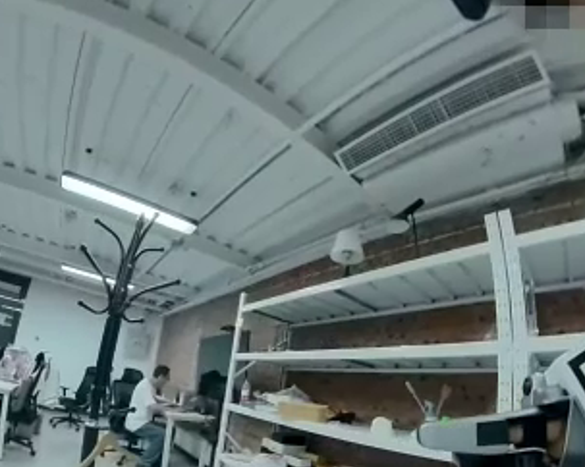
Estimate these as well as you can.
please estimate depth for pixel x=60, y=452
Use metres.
2.09
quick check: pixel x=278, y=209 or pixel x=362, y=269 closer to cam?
pixel x=362, y=269
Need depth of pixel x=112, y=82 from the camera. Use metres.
1.75
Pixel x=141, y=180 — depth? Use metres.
2.64
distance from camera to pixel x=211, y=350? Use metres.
3.02
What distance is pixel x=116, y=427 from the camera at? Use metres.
2.57
